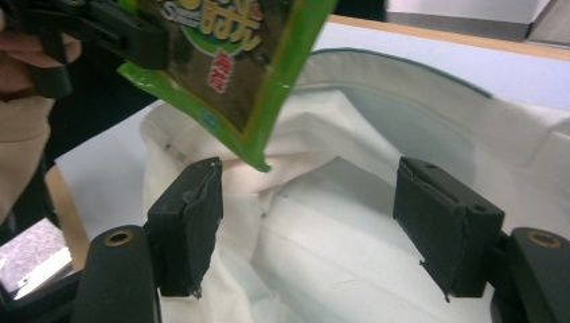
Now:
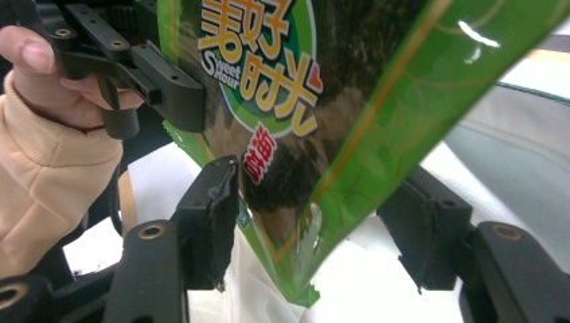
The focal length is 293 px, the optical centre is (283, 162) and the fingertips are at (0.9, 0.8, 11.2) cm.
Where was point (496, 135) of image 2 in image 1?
[383, 94]
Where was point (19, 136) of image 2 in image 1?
out of view
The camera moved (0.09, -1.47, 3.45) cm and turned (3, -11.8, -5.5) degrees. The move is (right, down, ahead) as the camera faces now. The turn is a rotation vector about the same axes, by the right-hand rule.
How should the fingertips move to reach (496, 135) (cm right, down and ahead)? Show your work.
Same point in image 1: (383, 94)
Lens distortion: small
With the camera's turn undone = (383, 94) rotated by (-3, 11.8, 5.5) degrees = (461, 118)
Parallax in x = 461 - 496 = -35 px
Pixels from centre = 461 - 283 = 178 px
Depth = (focal length · move right - pixels from centre · move ahead) / parallax = (293 · 0.09 - 178 · 3.45) / (-35) = (26.37 - 614.1) / (-35) = -587.73 / (-35) = 16.8 cm
Right of the camera ≈ 12.4 cm
Down from the camera ≈ -1.6 cm
From the fingertips = (right, down, depth) - fingertips = (12.4, -1.6, 16.8) - (0.9, 0.8, 11.2) = (11.5, -2.4, 5.6) cm
If I closed now, would that point be between the fingertips? no
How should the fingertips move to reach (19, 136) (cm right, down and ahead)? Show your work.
Same point in image 1: out of view, so can't triangulate
Estimated depth ≈ 23.7 cm
Right of the camera ≈ -21.6 cm
Down from the camera ≈ -2.1 cm
From the fingertips = (right, down, depth) - fingertips = (-21.6, -2.1, 23.7) - (0.9, 0.8, 11.2) = (-22.5, -2.9, 12.5) cm
If I closed now, would that point be between the fingertips? no
